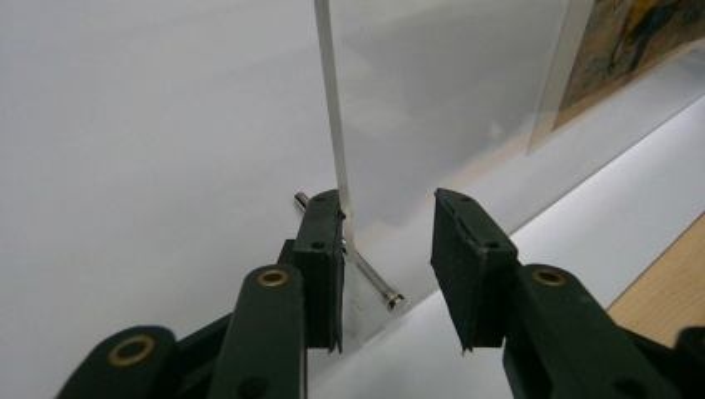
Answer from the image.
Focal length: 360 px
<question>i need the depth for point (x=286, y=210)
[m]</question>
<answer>0.167 m</answer>
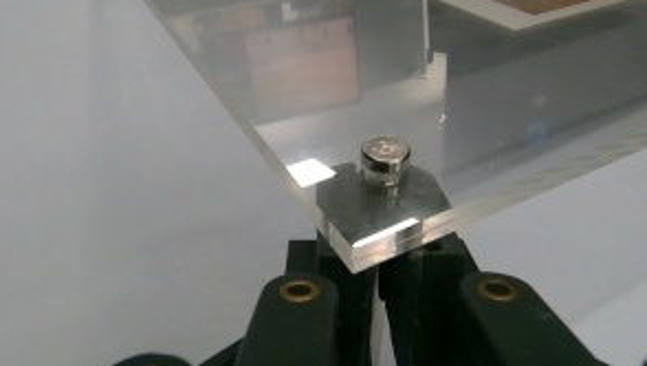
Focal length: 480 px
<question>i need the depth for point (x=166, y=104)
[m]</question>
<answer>0.175 m</answer>
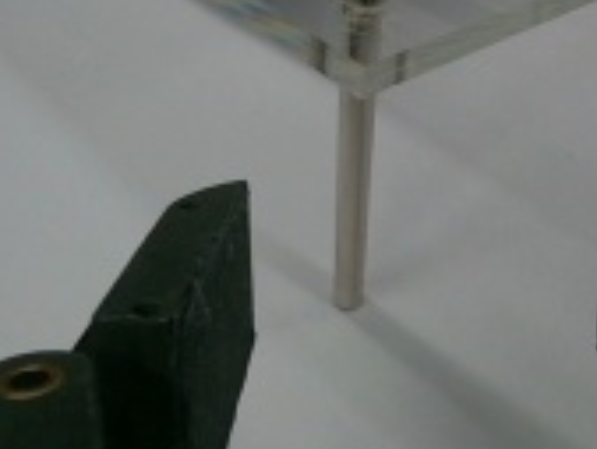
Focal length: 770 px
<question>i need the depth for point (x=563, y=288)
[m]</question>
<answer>0.151 m</answer>
